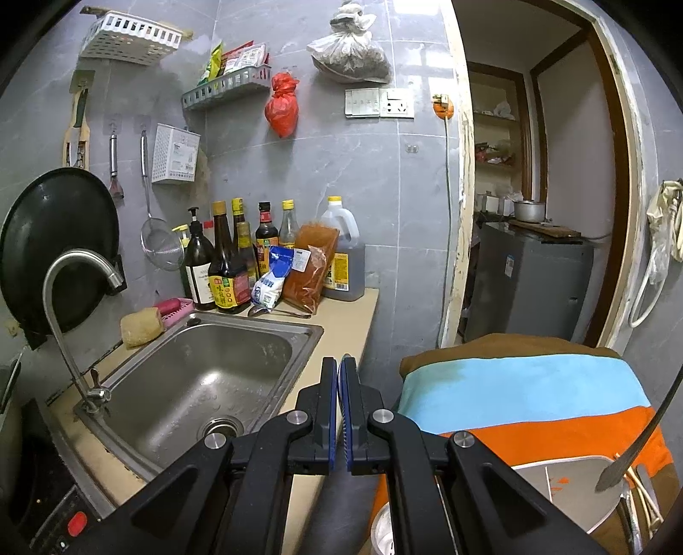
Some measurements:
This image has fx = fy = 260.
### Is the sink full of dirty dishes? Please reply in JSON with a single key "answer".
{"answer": "no"}

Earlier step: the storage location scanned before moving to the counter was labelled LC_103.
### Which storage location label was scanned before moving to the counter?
The storage location label scanned was LC_103.

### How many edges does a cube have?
A cube has 12 edges.

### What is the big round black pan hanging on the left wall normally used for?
It is normally used for frying and stir-frying food.

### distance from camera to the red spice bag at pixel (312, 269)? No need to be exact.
Approx. 592mm

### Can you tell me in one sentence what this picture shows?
A black two-fingered gripper reaches into a small grey-tiled kitchen with a sink, a group of bottles on the counter and a colourful striped cloth on the right.

